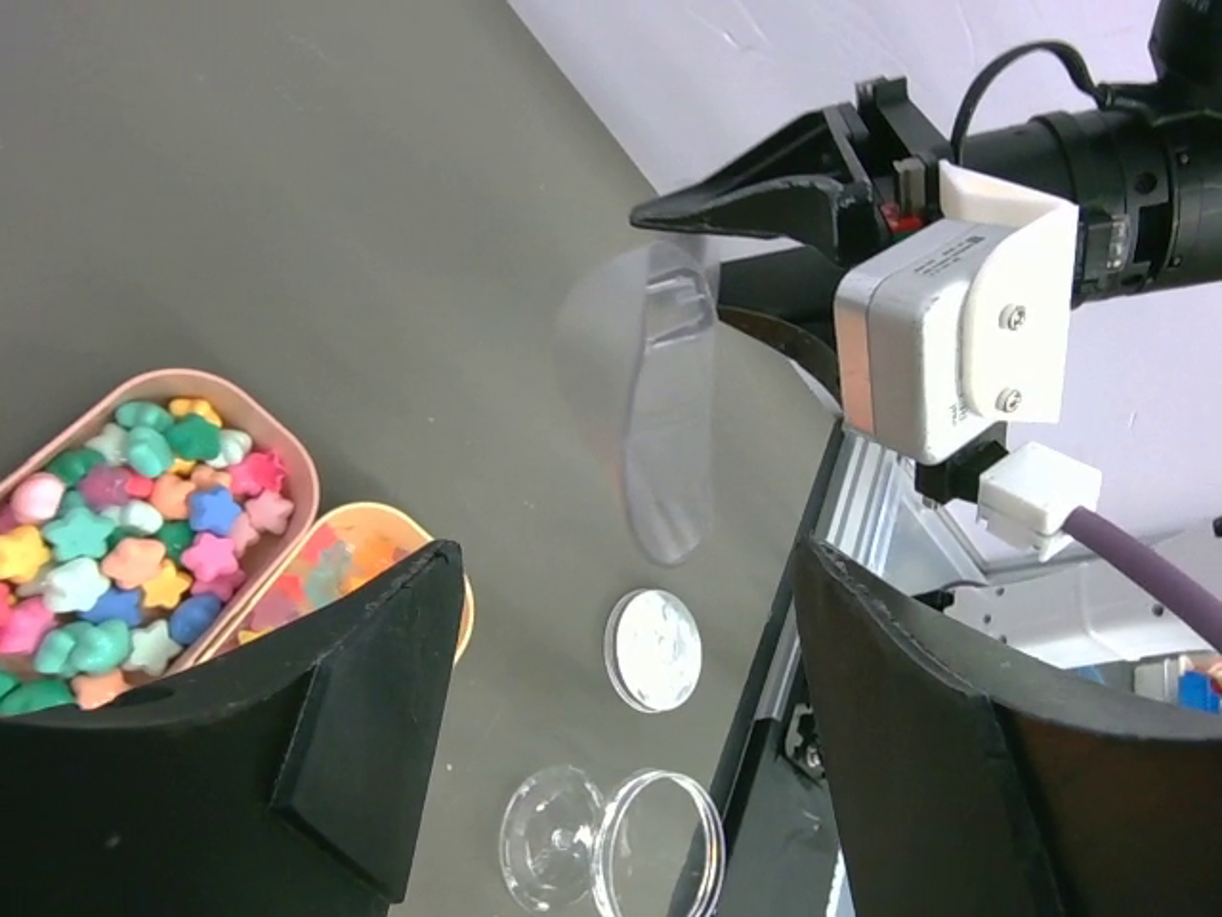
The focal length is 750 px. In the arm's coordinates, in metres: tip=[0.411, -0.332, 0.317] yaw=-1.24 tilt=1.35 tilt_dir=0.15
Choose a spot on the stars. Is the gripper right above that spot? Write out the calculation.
Stars: pixel (134, 545)
Going straight down, the gripper lands at: (242, 688)
Error right in the picture ≈ -0.063 m
Error up in the picture ≈ 0.051 m
Picture right, in the arm's axes = (cos(yaw), sin(yaw)) = (cos(-1.24), sin(-1.24)) = (0.325, -0.946)
Picture up, in the arm's axes = (-sin(yaw), cos(yaw)) = (0.946, 0.325)
Move = error right × picture right + error up × picture up = -0.063 × (0.325, -0.946) + 0.051 × (0.946, 0.325) = (0.028, 0.076) m
New position = tip + move = (0.411, -0.332) + (0.028, 0.076) = (0.439, -0.256) m
Length of the move = √(0.028² + 0.076²) = 0.081 m
Lined up (within 0.02 m)? 0.081 ≥ 0.02, so no
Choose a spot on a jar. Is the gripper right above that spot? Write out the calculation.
Jar: pixel (659, 851)
Going straight down, the gripper lands at: (242, 688)
Error right in the picture ≈ 0.285 m
Error up in the picture ≈ -0.082 m
Picture right, in the arm's axes = (cos(yaw), sin(yaw)) = (cos(-1.24), sin(-1.24)) = (0.325, -0.946)
Picture up, in the arm's axes = (-sin(yaw), cos(yaw)) = (0.946, 0.325)
Move = error right × picture right + error up × picture up = 0.285 × (0.325, -0.946) + (-0.082) × (0.946, 0.325) = (0.015, -0.296) m
New position = tip + move = (0.411, -0.332) + (0.015, -0.296) = (0.426, -0.628) m
Length of the move = √(0.015² + (-0.296)²) = 0.296 m
Lined up (within 0.02 m)? 0.296 ≥ 0.02, so no
